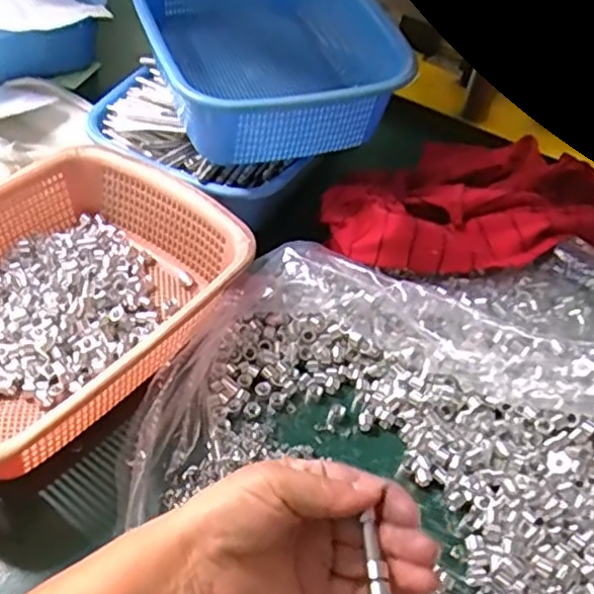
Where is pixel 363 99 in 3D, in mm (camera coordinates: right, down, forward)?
(51, -156, 548)

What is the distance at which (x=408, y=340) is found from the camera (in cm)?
51.7

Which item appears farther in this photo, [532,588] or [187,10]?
[187,10]

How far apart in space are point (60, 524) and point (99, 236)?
26.5 centimetres

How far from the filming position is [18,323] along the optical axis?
0.491m

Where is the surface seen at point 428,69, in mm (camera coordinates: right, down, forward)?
(153, -267, 826)

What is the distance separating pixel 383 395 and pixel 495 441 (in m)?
0.086

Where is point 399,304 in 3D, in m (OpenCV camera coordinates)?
(0.080, 0.007, 0.532)

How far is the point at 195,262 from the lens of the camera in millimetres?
560

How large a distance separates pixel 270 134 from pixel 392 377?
22.1cm

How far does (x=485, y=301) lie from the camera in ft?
1.770

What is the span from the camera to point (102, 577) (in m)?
0.314

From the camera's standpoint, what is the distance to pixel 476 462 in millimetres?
470

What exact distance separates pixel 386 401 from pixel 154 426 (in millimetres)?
178

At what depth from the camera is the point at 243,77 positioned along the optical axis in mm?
634

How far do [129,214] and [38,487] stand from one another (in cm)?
26.5

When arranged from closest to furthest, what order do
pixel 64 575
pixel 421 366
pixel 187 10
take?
1. pixel 64 575
2. pixel 421 366
3. pixel 187 10

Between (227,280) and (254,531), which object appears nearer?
(254,531)

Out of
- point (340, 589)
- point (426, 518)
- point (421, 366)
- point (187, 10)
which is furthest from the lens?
point (187, 10)

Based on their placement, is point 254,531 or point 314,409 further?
point 314,409

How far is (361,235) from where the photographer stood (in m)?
0.549

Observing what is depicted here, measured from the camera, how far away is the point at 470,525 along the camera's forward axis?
1.465ft

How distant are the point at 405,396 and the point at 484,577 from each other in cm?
13.8
